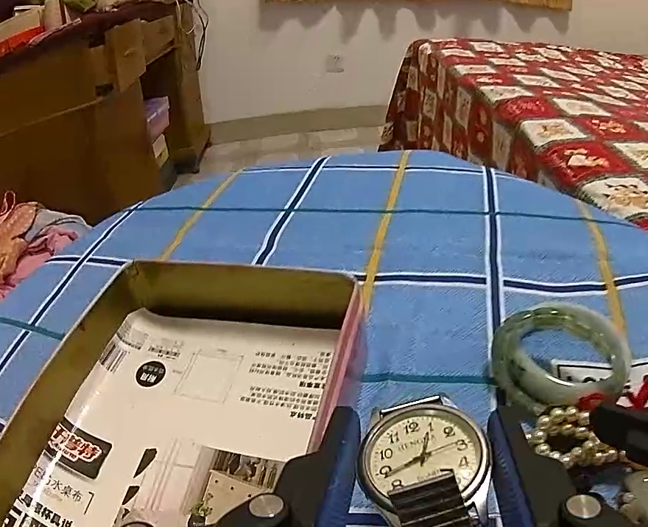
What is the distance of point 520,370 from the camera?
0.669 ft

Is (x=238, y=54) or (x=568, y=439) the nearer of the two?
(x=568, y=439)

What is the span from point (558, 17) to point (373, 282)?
2.35 metres

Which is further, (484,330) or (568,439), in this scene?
(484,330)

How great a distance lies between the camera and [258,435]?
20.5 centimetres

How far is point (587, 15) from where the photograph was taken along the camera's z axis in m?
1.84

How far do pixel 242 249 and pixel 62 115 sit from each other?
0.99 metres

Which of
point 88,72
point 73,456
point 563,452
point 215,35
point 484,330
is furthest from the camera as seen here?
point 215,35

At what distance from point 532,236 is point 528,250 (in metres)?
0.02

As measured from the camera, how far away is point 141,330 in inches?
10.64

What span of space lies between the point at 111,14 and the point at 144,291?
3.495 feet

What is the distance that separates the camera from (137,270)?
0.865ft

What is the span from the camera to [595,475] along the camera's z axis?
0.505 feet

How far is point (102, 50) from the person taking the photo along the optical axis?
940 mm

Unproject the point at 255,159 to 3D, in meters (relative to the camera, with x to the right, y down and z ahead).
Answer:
(-0.327, -0.475, 2.042)

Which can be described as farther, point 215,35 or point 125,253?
point 215,35

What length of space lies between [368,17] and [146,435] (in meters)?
2.16

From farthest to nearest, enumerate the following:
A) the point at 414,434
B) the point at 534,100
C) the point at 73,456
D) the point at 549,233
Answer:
the point at 534,100 > the point at 549,233 > the point at 73,456 > the point at 414,434

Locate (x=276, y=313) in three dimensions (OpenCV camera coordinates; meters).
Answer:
(-0.027, 0.028, 0.256)

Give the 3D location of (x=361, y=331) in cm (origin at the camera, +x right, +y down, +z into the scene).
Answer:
(1.9, 3.4, 22.5)

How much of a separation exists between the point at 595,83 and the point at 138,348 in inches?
38.35

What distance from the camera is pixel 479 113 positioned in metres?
0.74

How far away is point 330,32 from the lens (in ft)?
6.53
